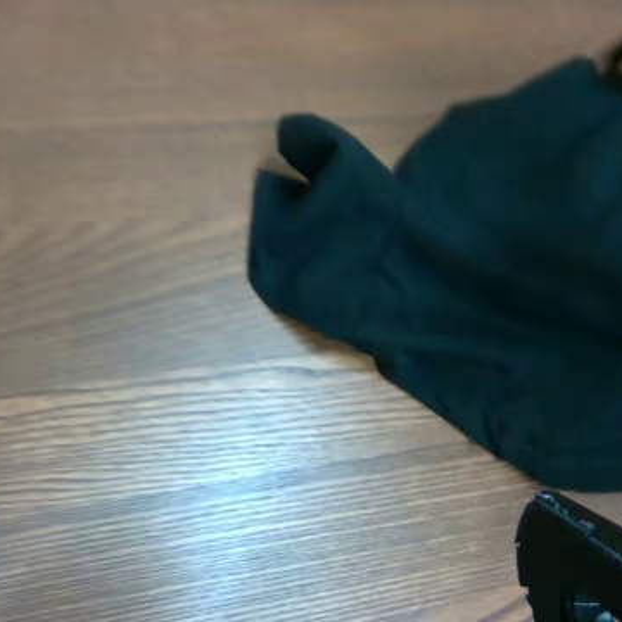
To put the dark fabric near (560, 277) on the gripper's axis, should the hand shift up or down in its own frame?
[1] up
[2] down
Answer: [2]
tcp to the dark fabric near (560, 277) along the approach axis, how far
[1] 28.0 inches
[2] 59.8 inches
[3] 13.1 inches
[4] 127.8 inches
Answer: [3]
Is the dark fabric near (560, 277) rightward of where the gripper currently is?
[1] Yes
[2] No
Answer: [1]
